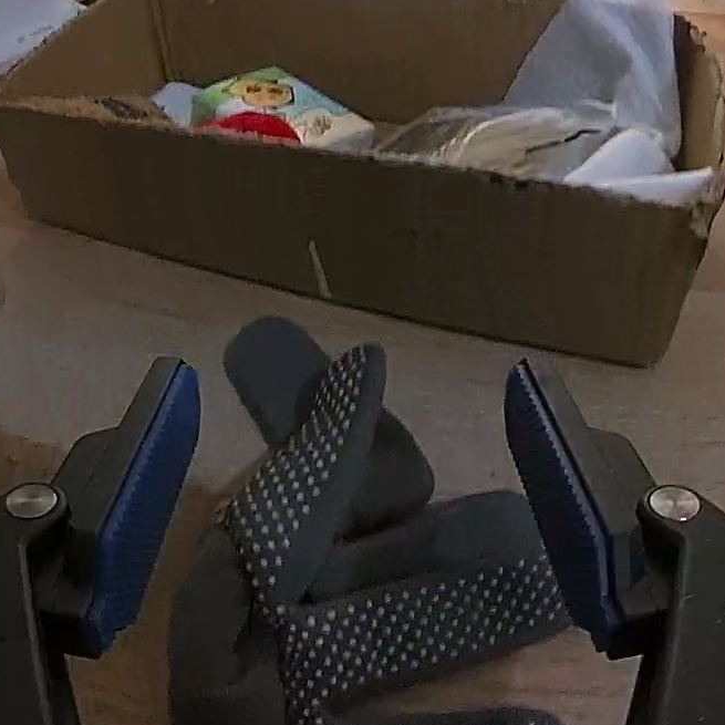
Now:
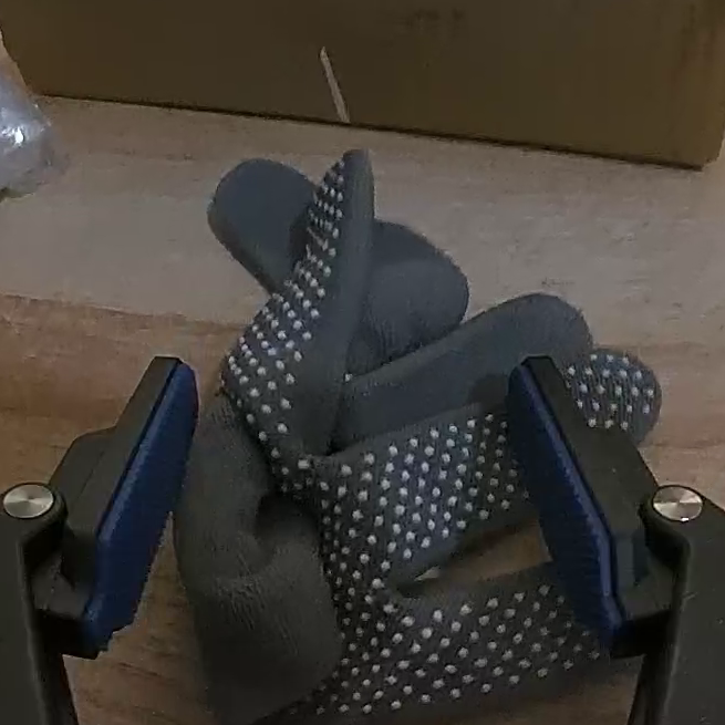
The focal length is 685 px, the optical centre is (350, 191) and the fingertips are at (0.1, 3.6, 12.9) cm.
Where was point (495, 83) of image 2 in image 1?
[466, 289]
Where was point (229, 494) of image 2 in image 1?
[219, 617]
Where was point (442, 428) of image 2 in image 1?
[395, 594]
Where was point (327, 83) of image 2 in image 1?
[313, 266]
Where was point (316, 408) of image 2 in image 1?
[301, 569]
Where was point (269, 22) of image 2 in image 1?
[264, 213]
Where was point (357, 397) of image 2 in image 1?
[334, 564]
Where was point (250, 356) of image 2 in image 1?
[255, 511]
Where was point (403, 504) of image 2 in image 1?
[350, 650]
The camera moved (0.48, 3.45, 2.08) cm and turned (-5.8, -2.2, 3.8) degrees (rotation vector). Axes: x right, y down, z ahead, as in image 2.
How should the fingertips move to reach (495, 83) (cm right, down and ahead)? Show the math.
Same point in image 1: (466, 289)
Lens distortion: small
Corrected for the turn = (466, 289) rotated by (5.8, 2.2, -3.8) degrees = (496, 211)
Shift in y = 211 − 83 = 128 px
Pixels from centre = 211 − 191 = 20 px
Depth = (focal length × move down − pixels from centre × move ahead) / shift = (685 × 3.45 − 20 × 2.08) / 128 = (2363.25 − 41.6) / 128 = 2321.65 / 128 = 18.1 cm
Right of the camera = (x − centre x) × depth / focal length = (495 − 350) × 18.1 / 685 = 3.8 cm
Down from the camera = (y − centre y) × depth / focal length = (83 − 191) × 18.1 / 685 = -2.9 cm
Offset = (right, down, depth) − fingertips = (3.8, -2.9, 18.1) − (0.1, 3.6, 12.9) = (3.7, -6.5, 5.2) cm
Is that point where the fingertips would close? no
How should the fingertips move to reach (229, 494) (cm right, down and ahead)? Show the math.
Same point in image 1: (219, 617)
Lens distortion: too large to triangulate
Depth ≈ 11.1 cm
Right of the camera ≈ -2.1 cm
Down from the camera ≈ 5.3 cm
Offset = (right, down, depth) − fingertips = (-2.1, 5.3, 11.1) − (0.1, 3.6, 12.9) = (-2.2, 1.7, -1.8) cm
Is that point where the fingertips would close? maybe
